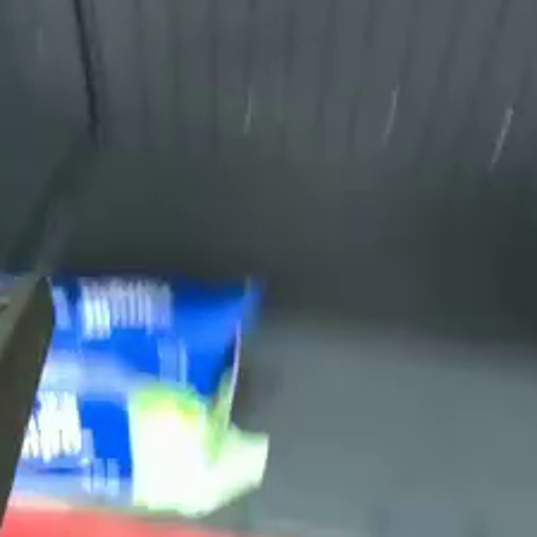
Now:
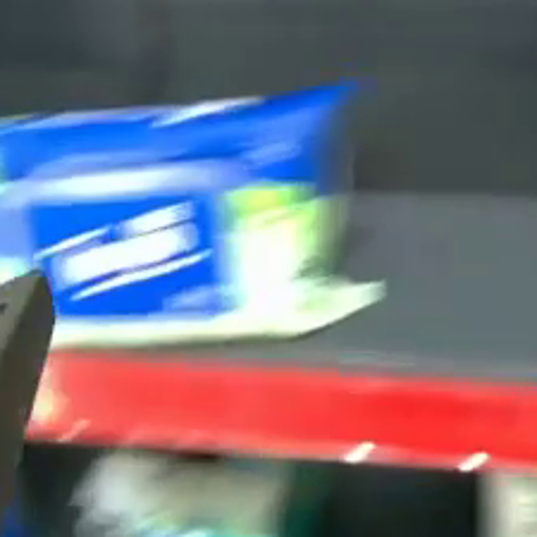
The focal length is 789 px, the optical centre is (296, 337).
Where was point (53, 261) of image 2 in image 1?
out of view
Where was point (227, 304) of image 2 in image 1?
[124, 474]
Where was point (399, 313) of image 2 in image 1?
[292, 477]
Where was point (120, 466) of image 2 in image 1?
hidden
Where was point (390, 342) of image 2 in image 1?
[278, 513]
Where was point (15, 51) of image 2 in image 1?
out of view
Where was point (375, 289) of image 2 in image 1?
[273, 444]
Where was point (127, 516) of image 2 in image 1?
out of view
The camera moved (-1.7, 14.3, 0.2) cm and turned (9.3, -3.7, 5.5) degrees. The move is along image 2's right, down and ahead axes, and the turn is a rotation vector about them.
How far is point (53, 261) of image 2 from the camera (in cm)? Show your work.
Match in image 1: out of view, so can't triangulate
Estimated depth ~ 34.9 cm
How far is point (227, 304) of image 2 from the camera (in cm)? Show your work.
Match in image 1: (124, 474)
Lens distortion: small
Without the rotation = (124, 474) rotated by (-9.3, 3.7, -5.5) degrees = (191, 623)
Disparity in y = 623 - 304 = 319 px
Pixels from centre = 623 - 337 = 286 px
Depth = (focal length * move down - pixels from centre * move ahead) / disparity = (789 * 14.3 - 286 * 0.2) / 319 = (11282.7 - 57.2) / 319 = 11225.5 / 319 = 35.2 cm
